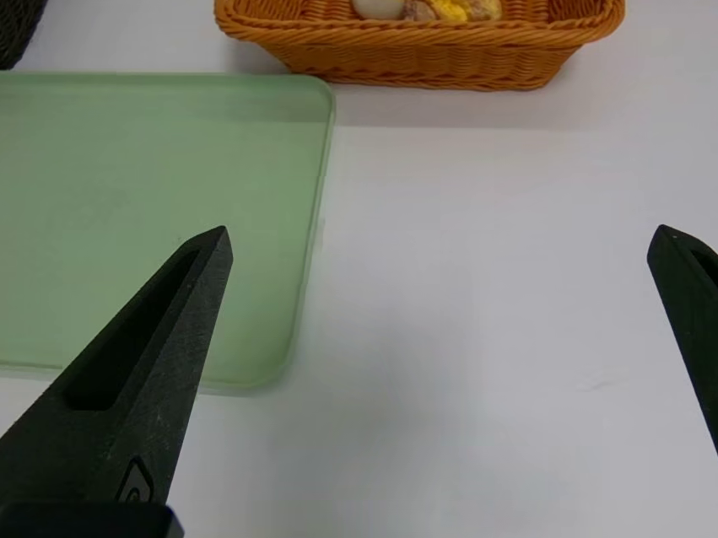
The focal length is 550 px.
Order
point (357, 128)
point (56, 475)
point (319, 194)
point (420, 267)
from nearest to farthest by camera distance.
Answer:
point (56, 475)
point (420, 267)
point (319, 194)
point (357, 128)

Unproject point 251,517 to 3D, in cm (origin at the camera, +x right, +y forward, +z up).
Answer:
(-6.5, 33.3, -15.0)

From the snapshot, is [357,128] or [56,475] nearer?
[56,475]

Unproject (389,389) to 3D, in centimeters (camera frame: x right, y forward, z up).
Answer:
(2.0, 35.5, -7.8)

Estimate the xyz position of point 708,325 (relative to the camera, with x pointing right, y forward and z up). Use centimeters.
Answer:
(6.1, 9.1, -1.0)

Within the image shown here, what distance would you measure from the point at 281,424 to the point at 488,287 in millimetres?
167

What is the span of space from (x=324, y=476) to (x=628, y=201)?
0.946 ft

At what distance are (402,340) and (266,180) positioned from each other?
17.1 cm

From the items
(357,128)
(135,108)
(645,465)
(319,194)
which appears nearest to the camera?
(645,465)

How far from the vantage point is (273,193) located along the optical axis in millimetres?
431

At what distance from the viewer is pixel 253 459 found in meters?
0.35

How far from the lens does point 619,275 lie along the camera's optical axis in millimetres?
370

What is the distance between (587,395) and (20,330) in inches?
15.56

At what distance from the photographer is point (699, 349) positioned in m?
0.10

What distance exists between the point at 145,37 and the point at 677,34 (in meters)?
0.49

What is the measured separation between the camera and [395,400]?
13.87 inches

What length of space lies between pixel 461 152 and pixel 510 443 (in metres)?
0.22

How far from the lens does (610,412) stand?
331 millimetres

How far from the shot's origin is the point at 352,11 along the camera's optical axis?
1.635 ft

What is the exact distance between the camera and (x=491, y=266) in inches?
15.13

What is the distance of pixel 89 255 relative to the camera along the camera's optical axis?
1.402ft

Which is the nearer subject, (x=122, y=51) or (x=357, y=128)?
(x=357, y=128)

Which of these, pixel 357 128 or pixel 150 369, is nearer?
pixel 150 369
